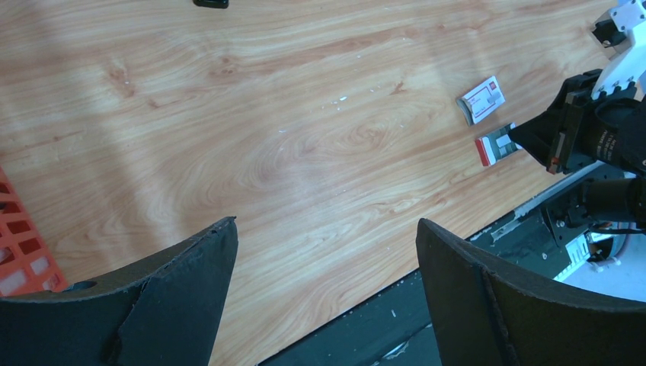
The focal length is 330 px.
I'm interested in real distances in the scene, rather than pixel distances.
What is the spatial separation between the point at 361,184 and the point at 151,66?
0.23 meters

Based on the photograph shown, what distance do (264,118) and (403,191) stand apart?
17.6 centimetres

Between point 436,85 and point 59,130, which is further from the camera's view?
point 436,85

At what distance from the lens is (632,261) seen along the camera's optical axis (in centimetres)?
52.5

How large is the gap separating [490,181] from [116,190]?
1.398 feet

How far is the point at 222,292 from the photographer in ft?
0.42

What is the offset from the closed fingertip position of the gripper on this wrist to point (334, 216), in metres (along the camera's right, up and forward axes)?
(0.008, -0.014, 0.199)

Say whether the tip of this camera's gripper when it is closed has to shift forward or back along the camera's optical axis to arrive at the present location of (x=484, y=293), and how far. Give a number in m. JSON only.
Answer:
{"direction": "back", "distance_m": 0.065}

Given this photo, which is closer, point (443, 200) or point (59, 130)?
point (59, 130)

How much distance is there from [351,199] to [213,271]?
250 mm

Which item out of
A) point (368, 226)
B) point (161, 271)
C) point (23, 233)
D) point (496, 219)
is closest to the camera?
point (161, 271)

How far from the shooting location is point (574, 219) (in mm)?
477

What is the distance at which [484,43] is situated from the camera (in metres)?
0.44

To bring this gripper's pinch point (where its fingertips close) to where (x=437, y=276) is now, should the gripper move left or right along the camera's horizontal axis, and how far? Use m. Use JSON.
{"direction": "right", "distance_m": 0.041}

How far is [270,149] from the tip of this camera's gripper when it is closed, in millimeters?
193

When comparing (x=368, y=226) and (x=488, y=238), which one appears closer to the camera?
(x=368, y=226)

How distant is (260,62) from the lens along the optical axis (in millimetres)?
327

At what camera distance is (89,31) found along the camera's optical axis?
10.72 inches

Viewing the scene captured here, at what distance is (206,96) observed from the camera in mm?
305

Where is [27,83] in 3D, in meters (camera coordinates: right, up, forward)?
(-0.236, 0.080, 0.255)

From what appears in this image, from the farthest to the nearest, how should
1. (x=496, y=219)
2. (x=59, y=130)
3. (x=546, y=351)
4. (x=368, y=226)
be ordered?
(x=496, y=219) → (x=368, y=226) → (x=59, y=130) → (x=546, y=351)

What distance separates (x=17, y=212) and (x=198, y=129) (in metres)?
0.14

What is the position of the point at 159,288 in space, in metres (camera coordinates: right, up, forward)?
(-0.041, -0.025, 0.080)

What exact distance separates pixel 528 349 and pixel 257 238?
275 mm

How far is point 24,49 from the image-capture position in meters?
0.26

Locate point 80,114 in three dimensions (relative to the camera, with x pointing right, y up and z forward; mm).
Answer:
(-204, 58, 267)

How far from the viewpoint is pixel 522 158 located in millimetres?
461
